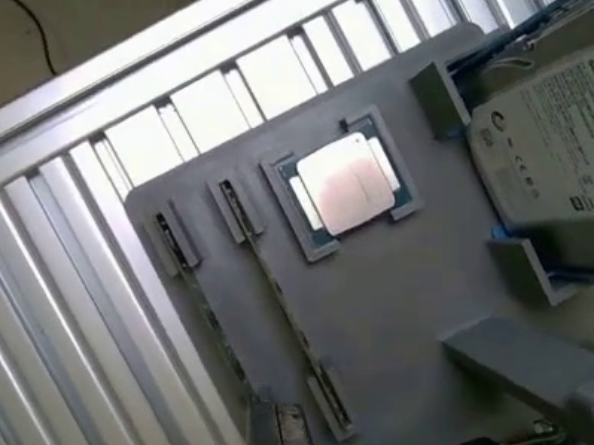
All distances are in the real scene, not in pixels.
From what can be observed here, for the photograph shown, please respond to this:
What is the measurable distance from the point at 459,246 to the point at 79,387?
216 mm

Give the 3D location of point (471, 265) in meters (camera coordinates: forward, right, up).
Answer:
(0.318, 0.090, -0.023)

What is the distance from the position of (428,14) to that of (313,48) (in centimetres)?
6.4

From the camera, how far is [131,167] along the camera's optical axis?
30.9 centimetres

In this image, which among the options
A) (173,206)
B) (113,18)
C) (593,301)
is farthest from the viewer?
(113,18)

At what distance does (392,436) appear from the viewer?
31.1 centimetres

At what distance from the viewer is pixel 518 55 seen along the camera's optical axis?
0.24 metres

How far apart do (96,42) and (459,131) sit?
1044mm

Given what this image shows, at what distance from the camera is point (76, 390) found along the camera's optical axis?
303 mm

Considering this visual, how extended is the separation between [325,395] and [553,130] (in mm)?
156

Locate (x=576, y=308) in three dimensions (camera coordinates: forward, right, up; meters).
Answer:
(0.325, 0.147, -0.046)

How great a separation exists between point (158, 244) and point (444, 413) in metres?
0.17

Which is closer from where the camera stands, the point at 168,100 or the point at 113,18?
the point at 168,100

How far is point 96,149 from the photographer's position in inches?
12.21

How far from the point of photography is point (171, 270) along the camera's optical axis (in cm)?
27.7

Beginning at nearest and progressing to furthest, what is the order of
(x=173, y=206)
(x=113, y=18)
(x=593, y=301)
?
(x=173, y=206)
(x=593, y=301)
(x=113, y=18)

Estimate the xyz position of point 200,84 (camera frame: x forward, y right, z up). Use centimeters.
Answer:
(31.4, -5.2, 7.4)

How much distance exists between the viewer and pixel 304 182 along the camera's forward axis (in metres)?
0.29

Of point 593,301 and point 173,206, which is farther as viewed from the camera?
point 593,301

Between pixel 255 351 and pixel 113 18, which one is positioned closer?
pixel 255 351

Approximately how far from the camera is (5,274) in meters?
0.30

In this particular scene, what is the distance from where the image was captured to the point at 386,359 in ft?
1.02

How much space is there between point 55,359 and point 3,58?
1.07m
